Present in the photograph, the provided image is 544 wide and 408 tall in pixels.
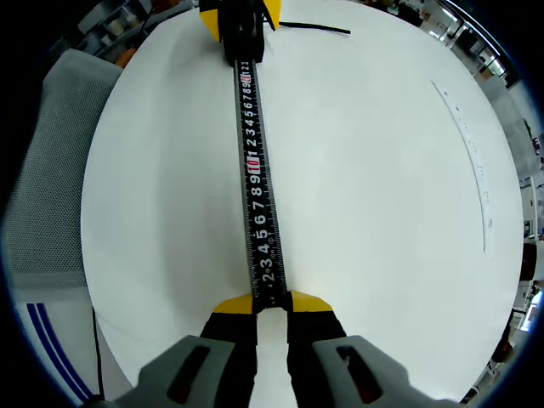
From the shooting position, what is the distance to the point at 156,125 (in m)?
0.150

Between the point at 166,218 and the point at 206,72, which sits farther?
the point at 206,72

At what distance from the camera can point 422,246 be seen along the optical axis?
0.124 m

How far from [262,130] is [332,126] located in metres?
0.064

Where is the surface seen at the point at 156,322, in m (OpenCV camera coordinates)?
(-0.114, 0.111, 0.123)

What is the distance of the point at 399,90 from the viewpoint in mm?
148

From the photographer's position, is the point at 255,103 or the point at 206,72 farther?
the point at 206,72

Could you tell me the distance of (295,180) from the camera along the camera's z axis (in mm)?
136

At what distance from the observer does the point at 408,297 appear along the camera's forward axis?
0.389ft

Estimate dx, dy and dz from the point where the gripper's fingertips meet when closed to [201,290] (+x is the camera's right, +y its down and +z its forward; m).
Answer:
(-0.061, 0.003, 0.001)

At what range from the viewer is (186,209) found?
0.446ft

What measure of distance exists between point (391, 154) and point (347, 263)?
10.8cm

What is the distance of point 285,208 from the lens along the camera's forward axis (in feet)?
0.438

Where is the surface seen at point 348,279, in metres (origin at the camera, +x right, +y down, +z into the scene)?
(0.059, 0.055, 0.125)

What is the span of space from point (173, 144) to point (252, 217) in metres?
0.110

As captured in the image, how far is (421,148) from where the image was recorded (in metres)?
0.137

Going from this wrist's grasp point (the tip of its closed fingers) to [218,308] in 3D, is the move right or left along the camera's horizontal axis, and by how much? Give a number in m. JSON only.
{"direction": "left", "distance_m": 0.032}

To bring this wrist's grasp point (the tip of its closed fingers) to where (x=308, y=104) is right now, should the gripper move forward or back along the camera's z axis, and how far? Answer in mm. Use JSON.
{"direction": "forward", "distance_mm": 20}

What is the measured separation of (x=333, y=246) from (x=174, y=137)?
0.173 m

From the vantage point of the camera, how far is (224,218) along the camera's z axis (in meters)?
0.134

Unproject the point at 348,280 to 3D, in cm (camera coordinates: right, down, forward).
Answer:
(5.9, 5.5, 12.5)

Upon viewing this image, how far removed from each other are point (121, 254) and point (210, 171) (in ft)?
0.427

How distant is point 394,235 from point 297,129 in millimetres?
123

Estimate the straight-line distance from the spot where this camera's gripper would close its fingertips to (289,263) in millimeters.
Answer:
24
